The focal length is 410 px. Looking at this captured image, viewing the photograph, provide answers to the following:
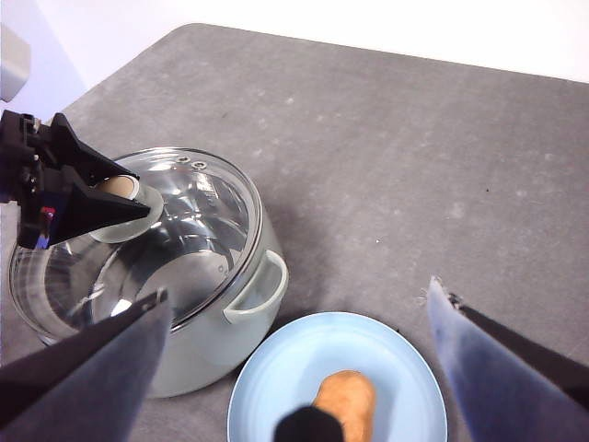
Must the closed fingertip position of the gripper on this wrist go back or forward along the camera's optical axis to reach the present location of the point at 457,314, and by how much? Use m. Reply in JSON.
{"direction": "back", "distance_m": 0.021}

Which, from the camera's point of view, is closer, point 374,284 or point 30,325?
point 30,325

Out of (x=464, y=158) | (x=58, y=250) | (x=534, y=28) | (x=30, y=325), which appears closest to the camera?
(x=30, y=325)

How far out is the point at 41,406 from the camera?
73 mm

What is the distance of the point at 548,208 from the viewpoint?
1.704 ft

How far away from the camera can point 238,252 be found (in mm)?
518

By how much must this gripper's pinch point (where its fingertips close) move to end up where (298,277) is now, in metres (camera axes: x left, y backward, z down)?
(0.004, -0.374, 0.045)

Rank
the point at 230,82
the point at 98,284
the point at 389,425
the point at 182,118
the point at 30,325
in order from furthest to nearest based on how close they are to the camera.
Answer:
the point at 230,82
the point at 182,118
the point at 98,284
the point at 389,425
the point at 30,325

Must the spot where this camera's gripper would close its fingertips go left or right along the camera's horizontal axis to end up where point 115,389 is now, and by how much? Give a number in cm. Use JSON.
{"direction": "left", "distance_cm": 4.3}

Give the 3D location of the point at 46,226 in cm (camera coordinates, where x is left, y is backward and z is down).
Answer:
(19.1, -31.2, 0.5)

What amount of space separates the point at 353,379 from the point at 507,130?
450 millimetres

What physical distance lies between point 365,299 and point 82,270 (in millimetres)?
318

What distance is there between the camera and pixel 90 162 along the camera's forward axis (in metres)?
0.364

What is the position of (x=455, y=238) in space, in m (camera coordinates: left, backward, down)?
(-0.188, -0.512, 0.022)

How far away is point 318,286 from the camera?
0.496m

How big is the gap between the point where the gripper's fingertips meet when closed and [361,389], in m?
0.271

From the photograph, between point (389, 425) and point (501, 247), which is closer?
point (389, 425)

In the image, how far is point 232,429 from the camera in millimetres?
385

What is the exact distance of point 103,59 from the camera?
133.4 centimetres

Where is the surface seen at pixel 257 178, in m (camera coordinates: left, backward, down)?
(0.068, -0.631, -0.063)

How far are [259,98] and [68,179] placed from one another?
502 mm

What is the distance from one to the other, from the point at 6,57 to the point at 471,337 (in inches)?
13.00

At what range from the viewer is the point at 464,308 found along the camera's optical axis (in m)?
0.117

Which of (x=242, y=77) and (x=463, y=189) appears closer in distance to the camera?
(x=463, y=189)

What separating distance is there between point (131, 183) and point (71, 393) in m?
0.311

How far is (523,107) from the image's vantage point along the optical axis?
0.648 metres

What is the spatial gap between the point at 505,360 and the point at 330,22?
2.816 feet
